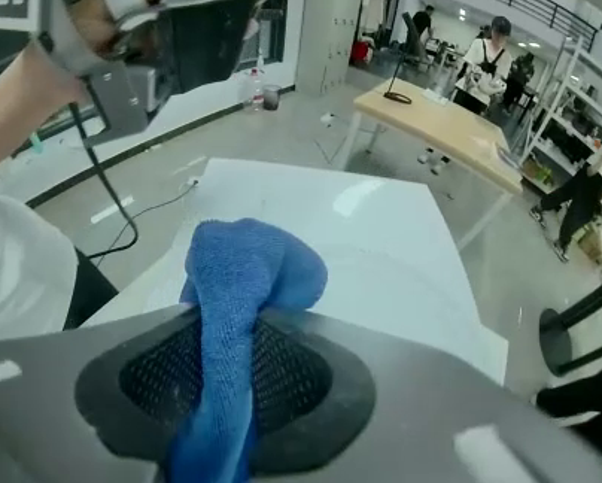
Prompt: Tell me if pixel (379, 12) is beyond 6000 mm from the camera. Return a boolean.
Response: False

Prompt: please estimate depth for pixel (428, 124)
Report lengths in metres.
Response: 1.113 m.

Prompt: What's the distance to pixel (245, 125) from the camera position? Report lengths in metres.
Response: 2.024 m.

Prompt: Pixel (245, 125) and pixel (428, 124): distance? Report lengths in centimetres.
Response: 166.4 cm.

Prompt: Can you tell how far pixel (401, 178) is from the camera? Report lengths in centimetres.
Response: 197.2 cm.

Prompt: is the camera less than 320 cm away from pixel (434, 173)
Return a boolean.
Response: True

